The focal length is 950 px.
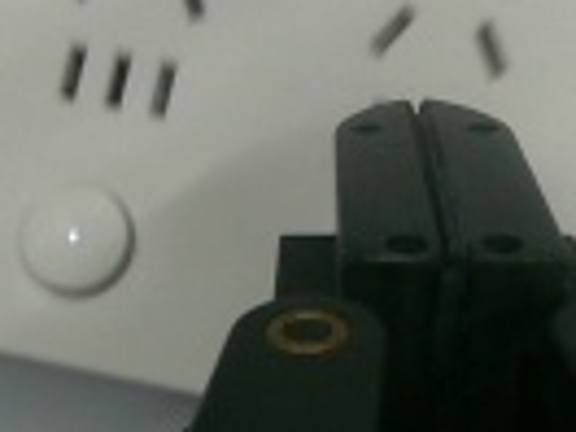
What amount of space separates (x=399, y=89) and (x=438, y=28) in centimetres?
1.0

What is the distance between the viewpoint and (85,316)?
0.419 feet

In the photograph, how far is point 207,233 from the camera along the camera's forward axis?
0.128m

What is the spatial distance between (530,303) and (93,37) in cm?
7.8

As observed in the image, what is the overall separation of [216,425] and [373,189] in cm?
3.5

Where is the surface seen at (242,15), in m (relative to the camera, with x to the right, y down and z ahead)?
(-0.006, -0.028, 0.133)

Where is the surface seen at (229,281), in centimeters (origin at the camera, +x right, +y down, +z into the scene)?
(-0.8, 0.9, 12.7)

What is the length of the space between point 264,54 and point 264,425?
0.076 metres

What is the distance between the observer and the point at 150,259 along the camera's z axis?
12.8 cm

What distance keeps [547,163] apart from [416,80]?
0.069 ft

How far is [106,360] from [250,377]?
0.194ft

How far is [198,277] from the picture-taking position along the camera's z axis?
12.7cm

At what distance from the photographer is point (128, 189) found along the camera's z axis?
130mm

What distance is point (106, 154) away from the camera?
0.430 feet

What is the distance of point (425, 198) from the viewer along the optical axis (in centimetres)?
9.1

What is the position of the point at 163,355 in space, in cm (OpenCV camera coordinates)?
(-1.6, 1.8, 12.6)

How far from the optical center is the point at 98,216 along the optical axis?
0.422 feet

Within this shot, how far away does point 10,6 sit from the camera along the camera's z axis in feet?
0.446
